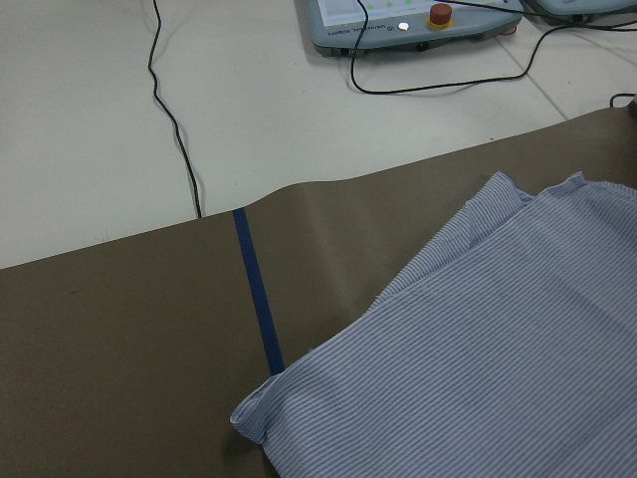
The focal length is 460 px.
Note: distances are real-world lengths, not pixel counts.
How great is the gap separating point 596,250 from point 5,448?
16.85 inches

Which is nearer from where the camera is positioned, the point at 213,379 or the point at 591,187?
the point at 213,379

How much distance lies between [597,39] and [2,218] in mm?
809

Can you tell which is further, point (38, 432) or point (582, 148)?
point (582, 148)

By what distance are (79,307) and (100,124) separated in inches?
13.96

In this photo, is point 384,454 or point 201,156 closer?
point 384,454

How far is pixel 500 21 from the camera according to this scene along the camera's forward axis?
63.7cm

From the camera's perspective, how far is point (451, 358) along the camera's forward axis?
0.307 metres

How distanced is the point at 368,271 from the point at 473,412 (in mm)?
119

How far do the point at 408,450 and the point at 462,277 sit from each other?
0.125 m

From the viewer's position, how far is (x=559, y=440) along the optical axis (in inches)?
10.80

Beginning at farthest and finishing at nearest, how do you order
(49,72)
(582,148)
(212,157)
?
(49,72) → (212,157) → (582,148)

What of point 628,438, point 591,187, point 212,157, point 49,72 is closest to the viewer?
point 628,438

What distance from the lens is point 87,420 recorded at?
11.69 inches

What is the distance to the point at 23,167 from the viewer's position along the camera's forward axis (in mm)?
574

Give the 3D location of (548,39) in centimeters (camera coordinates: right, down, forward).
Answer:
(32.6, -28.7, 65.3)

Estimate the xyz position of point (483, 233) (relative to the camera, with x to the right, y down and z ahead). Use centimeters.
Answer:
(12.4, -0.6, 34.9)

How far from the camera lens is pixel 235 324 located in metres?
0.329

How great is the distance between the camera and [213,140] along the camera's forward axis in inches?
22.92

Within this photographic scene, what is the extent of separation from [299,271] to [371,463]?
0.463 ft

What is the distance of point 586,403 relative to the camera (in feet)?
0.934

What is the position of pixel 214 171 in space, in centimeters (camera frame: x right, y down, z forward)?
(-12.5, -8.4, 55.3)

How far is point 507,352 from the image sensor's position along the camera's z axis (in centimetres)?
30.7
